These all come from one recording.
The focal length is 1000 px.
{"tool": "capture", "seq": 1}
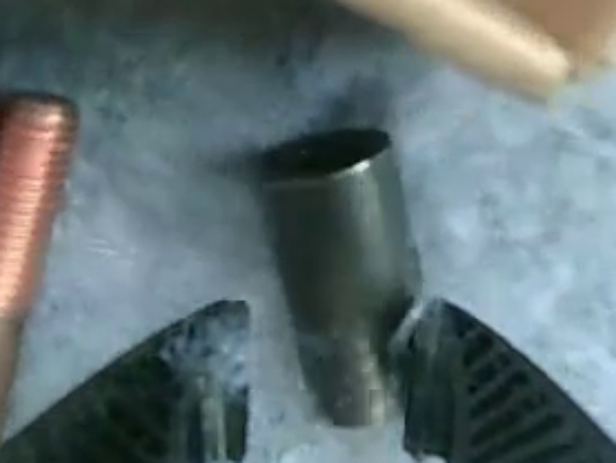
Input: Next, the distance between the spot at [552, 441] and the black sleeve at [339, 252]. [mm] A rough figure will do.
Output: Roughly 33 mm.
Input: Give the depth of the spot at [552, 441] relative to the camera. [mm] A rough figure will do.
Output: Close to 100 mm.
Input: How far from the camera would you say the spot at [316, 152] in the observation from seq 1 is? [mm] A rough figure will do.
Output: I'd say 125 mm.
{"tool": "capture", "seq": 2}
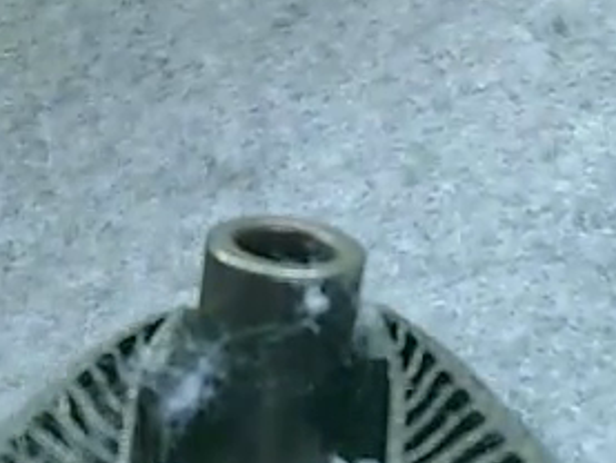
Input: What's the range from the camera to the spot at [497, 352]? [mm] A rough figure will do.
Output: About 207 mm from the camera.
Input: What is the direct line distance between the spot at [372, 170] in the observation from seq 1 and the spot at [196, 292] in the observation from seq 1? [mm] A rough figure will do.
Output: Roughly 34 mm.
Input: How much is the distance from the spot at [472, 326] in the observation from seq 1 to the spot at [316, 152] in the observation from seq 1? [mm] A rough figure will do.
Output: Approximately 28 mm.
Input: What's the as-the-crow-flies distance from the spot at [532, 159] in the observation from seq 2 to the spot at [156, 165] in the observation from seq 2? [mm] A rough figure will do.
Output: About 95 mm.
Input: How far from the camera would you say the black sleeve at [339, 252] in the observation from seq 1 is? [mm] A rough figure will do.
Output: It's 119 mm away.
